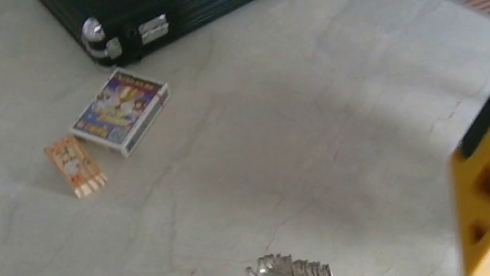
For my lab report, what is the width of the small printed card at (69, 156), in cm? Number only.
2.9
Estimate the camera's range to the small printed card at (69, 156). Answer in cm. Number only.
39.7
